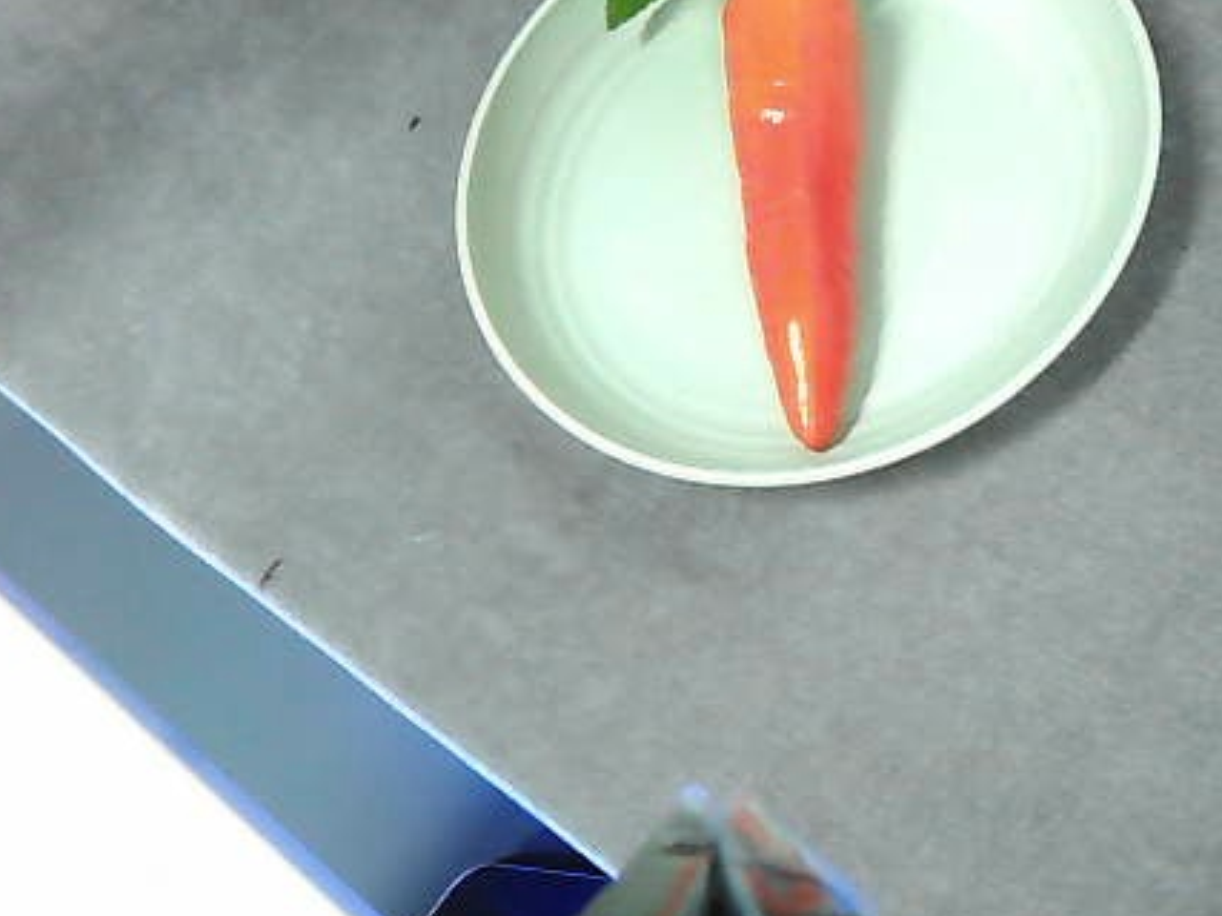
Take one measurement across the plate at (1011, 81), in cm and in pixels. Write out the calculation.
True span ≈ 19.7 cm
Opposite edges: (459, 194), (1149, 194)
Apparent span = 1149 - 459 = 690 px
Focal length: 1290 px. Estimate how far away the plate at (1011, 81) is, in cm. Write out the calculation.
Distance = focal length × true span / apparent span = 1290 × 19.7 / 690 = 36.8 cm
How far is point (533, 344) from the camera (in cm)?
38.8
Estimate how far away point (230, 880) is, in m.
0.366
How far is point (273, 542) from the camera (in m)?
0.395
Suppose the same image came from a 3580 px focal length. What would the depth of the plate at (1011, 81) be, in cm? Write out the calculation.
Distance = focal length × true span / apparent span = 3580 × 19.7 / 690 = 102.2 cm
